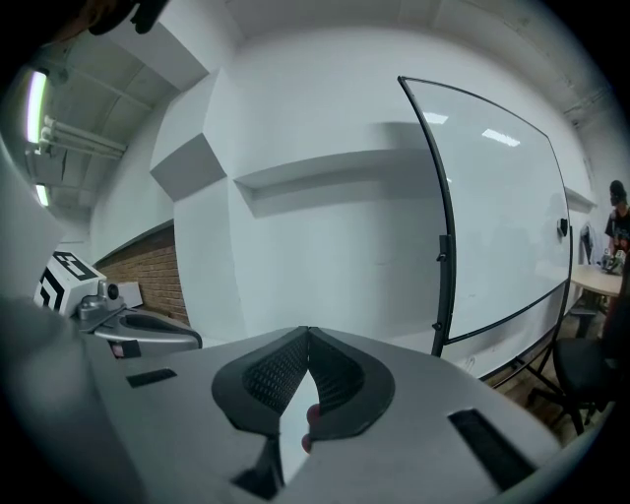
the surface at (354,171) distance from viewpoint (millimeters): 608
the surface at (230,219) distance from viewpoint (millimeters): 541
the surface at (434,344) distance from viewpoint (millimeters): 334
